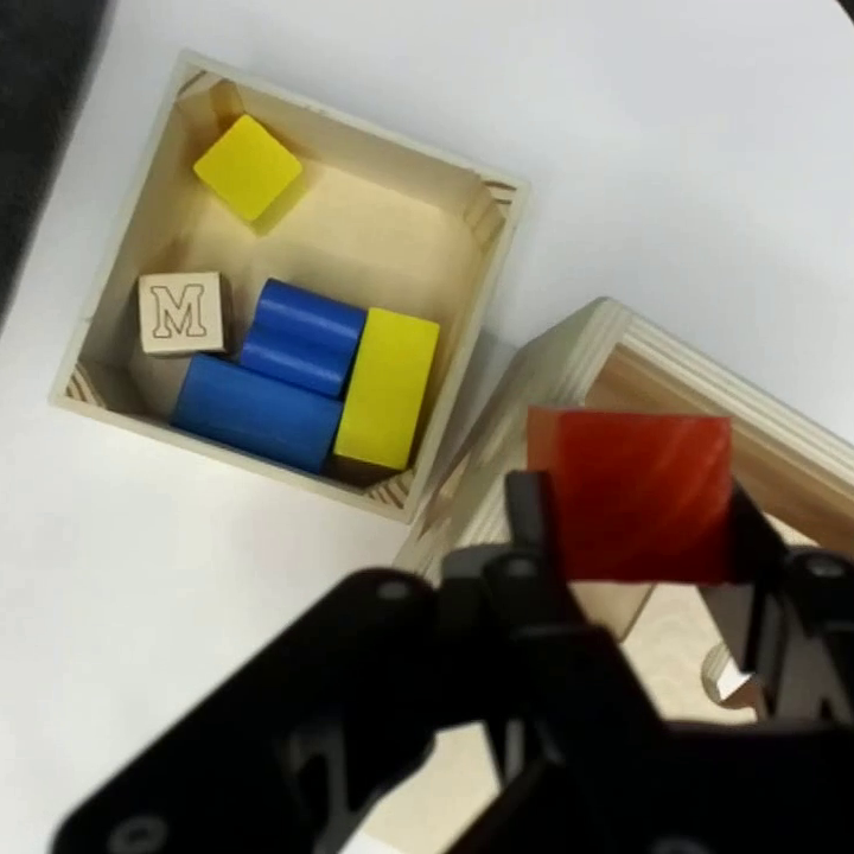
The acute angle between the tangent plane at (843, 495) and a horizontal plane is 85 degrees.
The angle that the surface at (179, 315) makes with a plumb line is 87 degrees.
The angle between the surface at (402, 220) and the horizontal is 2 degrees.
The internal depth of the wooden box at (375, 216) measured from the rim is 6.0 centimetres.
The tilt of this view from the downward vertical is 5 degrees.
